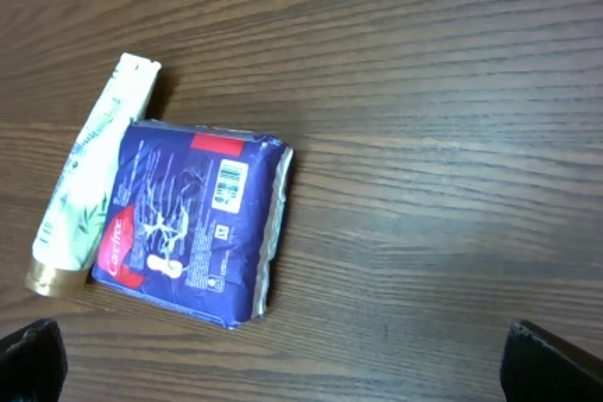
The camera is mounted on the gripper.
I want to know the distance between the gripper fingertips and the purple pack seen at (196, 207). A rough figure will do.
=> 8 inches
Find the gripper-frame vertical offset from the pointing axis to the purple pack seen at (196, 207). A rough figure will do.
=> 3 inches down
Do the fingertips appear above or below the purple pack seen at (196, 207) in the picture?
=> below
